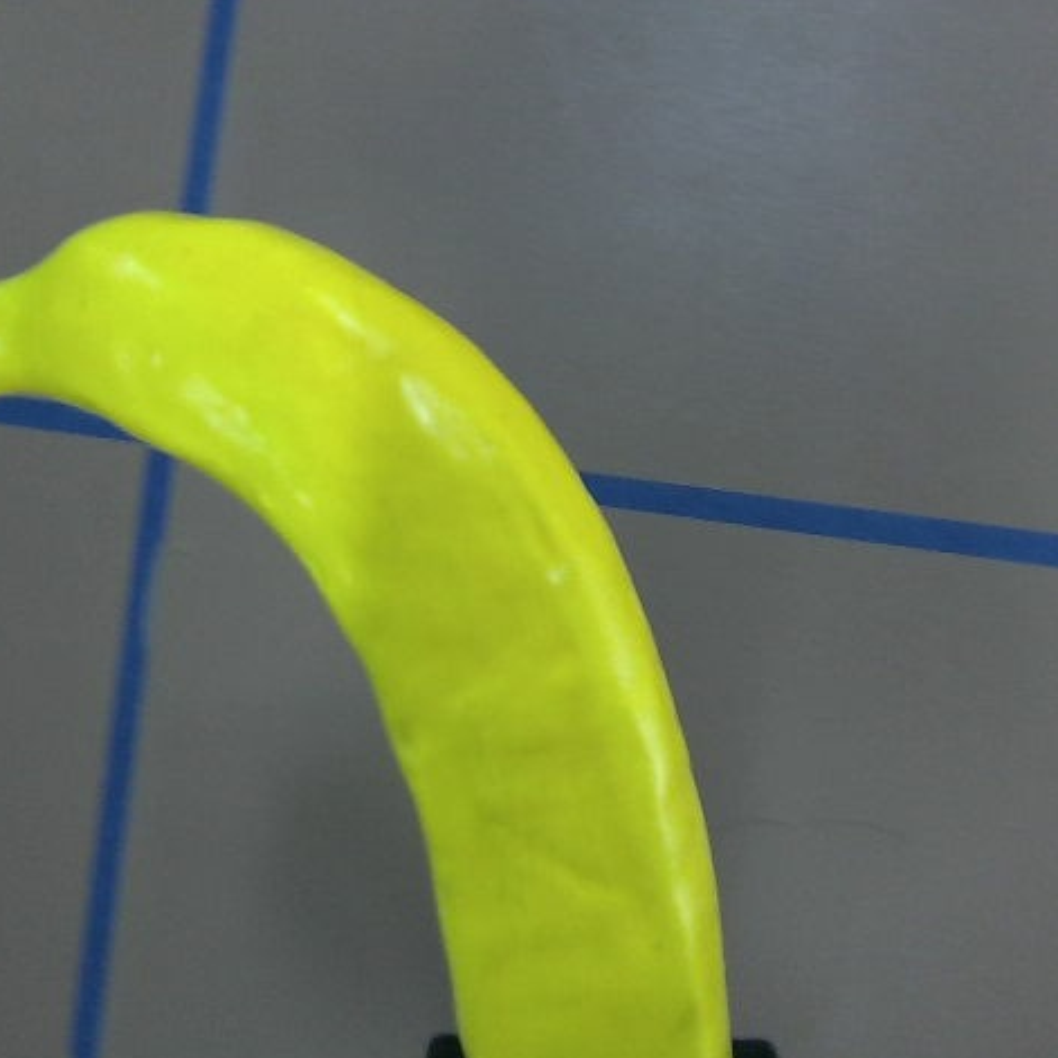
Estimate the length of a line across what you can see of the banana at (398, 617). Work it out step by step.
Real span ≈ 13.1 cm
Edge pixels: (72, 237), (725, 998)
Apparent span = sqrt((725 - 72)^2 + (998 - 237)^2) = 1003 px
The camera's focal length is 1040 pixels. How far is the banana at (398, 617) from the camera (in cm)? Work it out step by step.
Depth = focal length * real span / apparent span = 1040 * 13.1 / 1003 = 13.6 cm
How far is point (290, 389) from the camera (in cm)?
12.8
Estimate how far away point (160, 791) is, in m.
0.345
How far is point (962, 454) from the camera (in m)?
0.320
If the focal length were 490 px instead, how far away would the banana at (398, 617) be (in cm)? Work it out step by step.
Depth = focal length * real span / apparent span = 490 * 13.1 / 1003 = 6.4 cm
